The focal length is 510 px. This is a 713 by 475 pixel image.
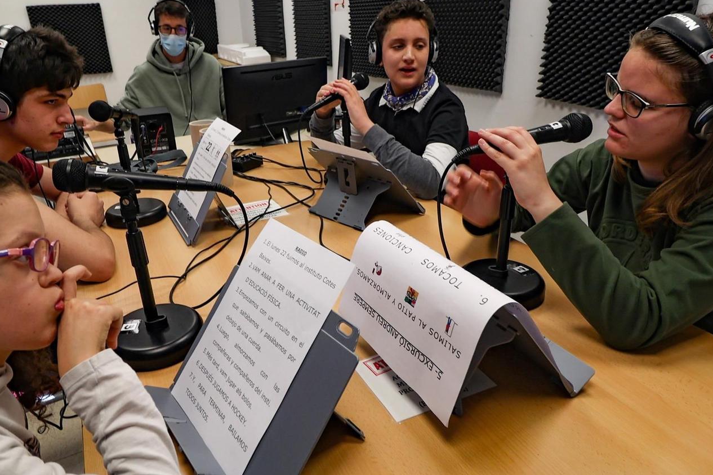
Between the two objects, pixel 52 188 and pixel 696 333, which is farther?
pixel 52 188

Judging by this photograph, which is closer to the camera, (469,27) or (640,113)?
(640,113)

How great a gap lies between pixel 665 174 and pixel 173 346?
1.06m

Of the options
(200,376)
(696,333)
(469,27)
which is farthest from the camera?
(469,27)

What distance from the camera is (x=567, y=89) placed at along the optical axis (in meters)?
2.13

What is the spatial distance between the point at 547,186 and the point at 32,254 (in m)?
0.87

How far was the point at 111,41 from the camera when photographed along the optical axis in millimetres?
4217

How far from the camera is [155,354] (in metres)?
0.89

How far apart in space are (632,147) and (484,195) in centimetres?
32

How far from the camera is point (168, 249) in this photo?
1375 millimetres

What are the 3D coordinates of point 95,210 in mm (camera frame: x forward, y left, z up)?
(1411, 747, 77)

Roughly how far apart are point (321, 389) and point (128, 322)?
544mm

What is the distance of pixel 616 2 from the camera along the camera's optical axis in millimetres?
1884

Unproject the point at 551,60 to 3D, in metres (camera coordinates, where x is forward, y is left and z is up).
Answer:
(2.17, -0.79, 0.73)

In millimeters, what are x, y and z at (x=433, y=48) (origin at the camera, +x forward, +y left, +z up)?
(2032, -295, 736)

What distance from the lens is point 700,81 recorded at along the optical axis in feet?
3.31

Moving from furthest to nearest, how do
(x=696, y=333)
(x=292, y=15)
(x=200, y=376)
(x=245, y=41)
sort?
(x=245, y=41) → (x=292, y=15) → (x=696, y=333) → (x=200, y=376)

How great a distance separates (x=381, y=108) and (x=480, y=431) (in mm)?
1654

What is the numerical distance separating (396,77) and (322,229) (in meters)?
0.90

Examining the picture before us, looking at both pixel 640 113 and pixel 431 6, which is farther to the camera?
pixel 431 6

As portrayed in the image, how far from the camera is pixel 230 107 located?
78.6 inches

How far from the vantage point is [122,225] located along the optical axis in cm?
152

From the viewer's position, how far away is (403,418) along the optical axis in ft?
2.62
